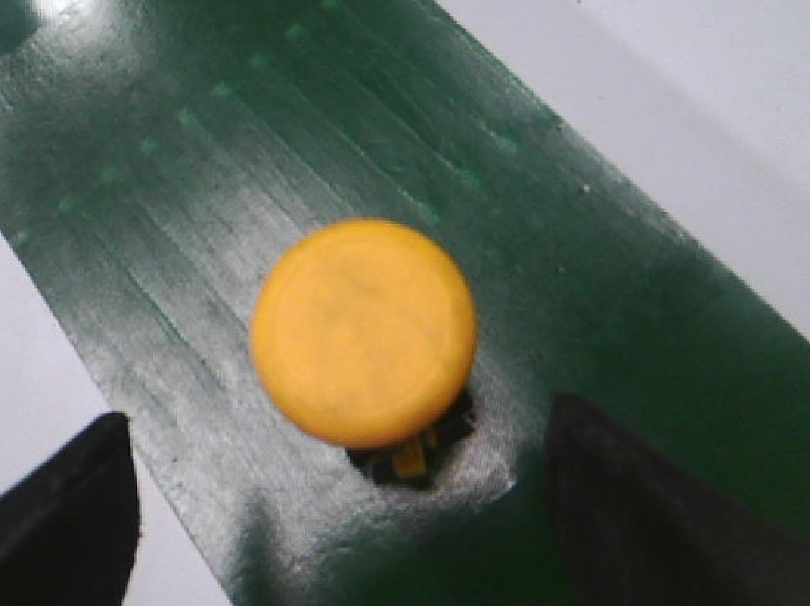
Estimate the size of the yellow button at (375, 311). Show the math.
Real size ≈ 4.0 cm
Endpoints: (314, 433), (415, 232)
Size in the image = √((415 - 314)² + (433 - 232)²) = 225 px
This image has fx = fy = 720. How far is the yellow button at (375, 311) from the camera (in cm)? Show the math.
Distance from the camera = focal length · real size / size in the image = 720 · 4.0 / 225 = 12.8 cm
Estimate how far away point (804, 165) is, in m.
0.265
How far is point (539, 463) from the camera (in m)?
0.178
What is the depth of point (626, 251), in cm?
19.3
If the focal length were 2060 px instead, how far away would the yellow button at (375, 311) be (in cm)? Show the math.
Distance from the camera = focal length · real size / size in the image = 2060 · 4.0 / 225 = 36.6 cm
